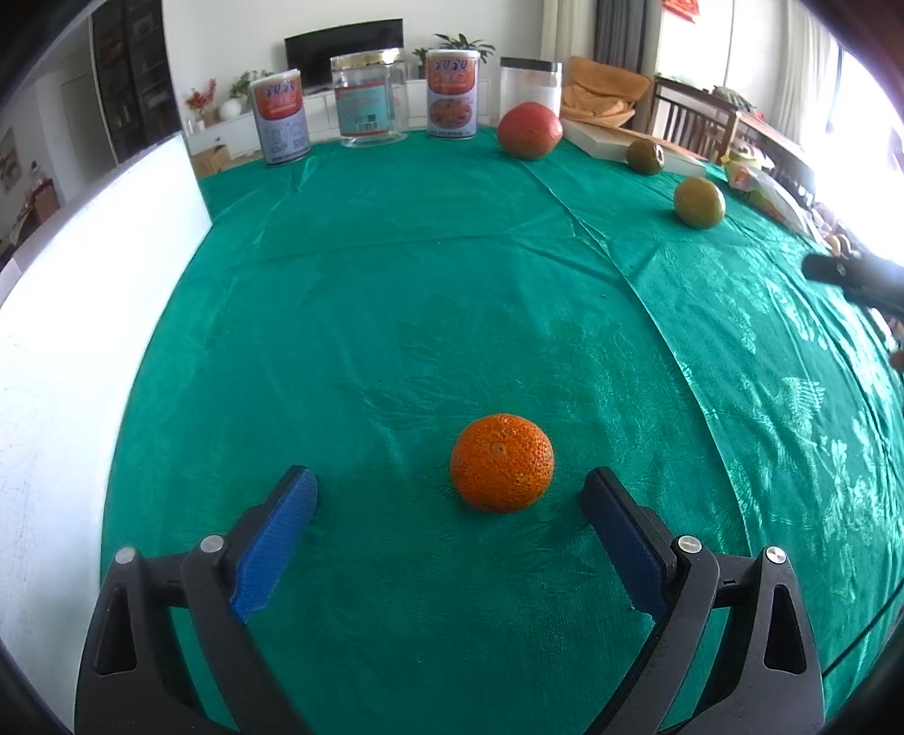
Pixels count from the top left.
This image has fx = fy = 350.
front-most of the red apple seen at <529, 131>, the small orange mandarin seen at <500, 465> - The small orange mandarin
